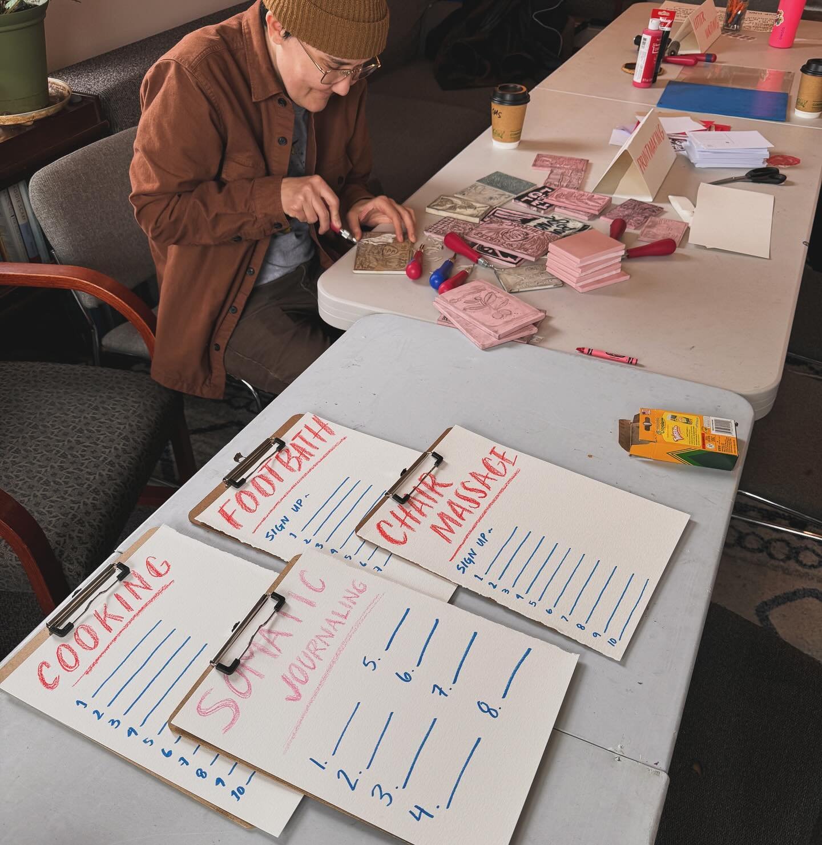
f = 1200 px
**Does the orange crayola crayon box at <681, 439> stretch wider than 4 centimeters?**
yep

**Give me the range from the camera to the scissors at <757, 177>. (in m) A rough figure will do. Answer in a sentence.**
The scissors at <757, 177> has a depth from the camera of 2.13 meters.

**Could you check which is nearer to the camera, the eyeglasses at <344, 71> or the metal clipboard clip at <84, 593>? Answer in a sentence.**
The nearer to the camera, of the eyeglasses at <344, 71> and the metal clipboard clip at <84, 593>, is the metal clipboard clip.

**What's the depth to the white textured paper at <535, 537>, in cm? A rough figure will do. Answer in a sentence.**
Relative to the camera, the white textured paper at <535, 537> sits at a depth of 135 centimeters.

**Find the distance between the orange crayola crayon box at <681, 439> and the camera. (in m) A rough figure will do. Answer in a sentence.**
In this image, the depth of the orange crayola crayon box at <681, 439> is roughly 1.44 meters.

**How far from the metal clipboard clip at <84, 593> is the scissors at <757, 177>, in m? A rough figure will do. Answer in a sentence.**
The estimated distance from the metal clipboard clip at <84, 593> to the scissors at <757, 177> is 1.43 meters.

